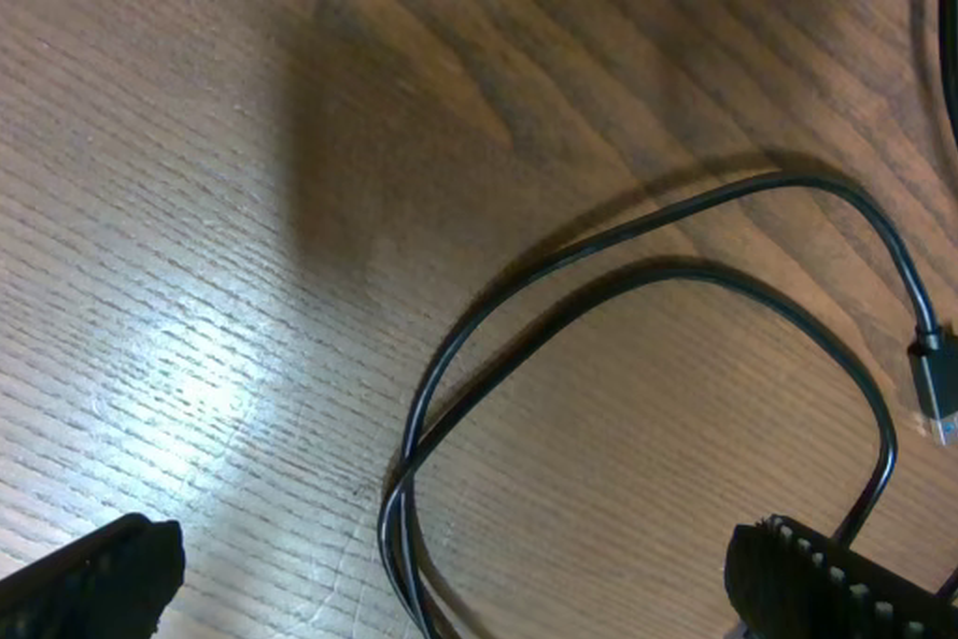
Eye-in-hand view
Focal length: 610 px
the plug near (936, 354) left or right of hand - Right
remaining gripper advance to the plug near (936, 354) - 10.7 cm
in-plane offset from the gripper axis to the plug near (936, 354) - Right: 16.1 cm, down: 2.1 cm
